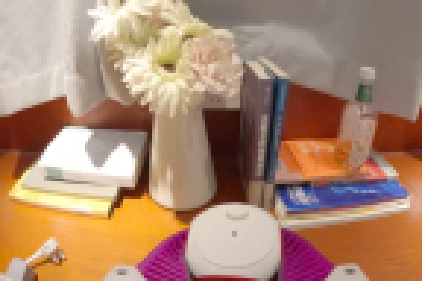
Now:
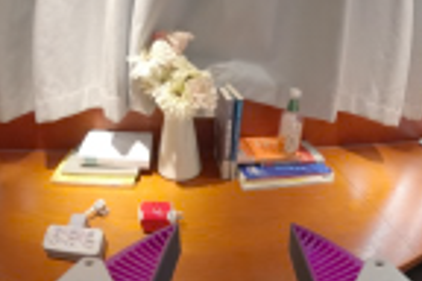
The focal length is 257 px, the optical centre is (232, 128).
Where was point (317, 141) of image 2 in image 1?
[382, 147]
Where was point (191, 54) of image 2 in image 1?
[201, 9]
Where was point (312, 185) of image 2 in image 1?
[384, 218]
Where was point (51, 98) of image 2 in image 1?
[4, 83]
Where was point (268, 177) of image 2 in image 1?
[322, 208]
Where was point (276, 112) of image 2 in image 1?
[336, 104]
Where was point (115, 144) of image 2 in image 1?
[89, 150]
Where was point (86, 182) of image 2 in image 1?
[47, 205]
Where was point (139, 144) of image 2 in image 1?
[123, 150]
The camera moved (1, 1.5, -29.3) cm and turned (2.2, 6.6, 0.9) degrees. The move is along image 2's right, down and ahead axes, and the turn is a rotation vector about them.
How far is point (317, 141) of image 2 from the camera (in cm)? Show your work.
Match in image 1: (382, 147)
Lens distortion: too large to triangulate
Estimated depth ~ 96.9 cm
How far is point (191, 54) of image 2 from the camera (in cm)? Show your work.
Match in image 1: (201, 9)
Lens distortion: too large to triangulate
Estimated depth ~ 76.6 cm
